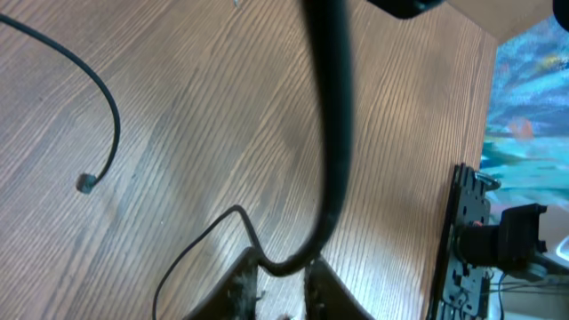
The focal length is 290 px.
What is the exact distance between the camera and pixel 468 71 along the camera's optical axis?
0.646 meters

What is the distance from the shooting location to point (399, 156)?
20.23 inches

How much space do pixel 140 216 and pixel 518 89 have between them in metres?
1.022

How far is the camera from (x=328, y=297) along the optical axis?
6.2 cm

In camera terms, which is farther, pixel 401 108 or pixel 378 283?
pixel 401 108

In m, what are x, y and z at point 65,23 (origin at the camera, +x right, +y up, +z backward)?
(-0.298, 0.185, -0.386)

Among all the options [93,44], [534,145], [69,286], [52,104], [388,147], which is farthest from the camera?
[534,145]

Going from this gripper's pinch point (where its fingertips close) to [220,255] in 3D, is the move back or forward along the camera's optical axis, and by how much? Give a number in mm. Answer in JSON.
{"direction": "forward", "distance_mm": 277}

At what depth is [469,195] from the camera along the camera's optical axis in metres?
0.508

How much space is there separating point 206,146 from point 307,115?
0.556ft

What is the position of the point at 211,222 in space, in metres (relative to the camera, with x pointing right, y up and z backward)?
(-0.098, -0.081, -0.379)

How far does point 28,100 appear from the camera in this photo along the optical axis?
0.348 metres

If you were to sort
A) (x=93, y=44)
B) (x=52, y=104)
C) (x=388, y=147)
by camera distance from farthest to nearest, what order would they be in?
(x=388, y=147)
(x=93, y=44)
(x=52, y=104)

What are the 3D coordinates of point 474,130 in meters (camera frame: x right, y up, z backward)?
(0.395, 0.064, -0.600)

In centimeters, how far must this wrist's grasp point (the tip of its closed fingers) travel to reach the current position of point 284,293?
32.5

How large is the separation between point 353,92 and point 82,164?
42.6 cm

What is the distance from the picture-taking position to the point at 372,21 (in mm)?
584

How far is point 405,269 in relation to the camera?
1.501ft

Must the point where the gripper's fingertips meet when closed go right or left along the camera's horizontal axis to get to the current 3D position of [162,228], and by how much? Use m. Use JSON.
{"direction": "left", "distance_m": 0.153}

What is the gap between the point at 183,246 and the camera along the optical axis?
0.361 metres

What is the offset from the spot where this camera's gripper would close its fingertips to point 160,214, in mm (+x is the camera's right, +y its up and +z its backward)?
(-157, -34, -267)

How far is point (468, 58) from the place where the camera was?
659mm

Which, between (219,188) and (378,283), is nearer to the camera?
(219,188)

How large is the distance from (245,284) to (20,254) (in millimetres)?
371

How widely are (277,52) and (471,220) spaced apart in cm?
43.8

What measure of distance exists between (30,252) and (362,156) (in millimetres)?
456

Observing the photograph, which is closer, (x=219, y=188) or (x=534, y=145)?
(x=219, y=188)
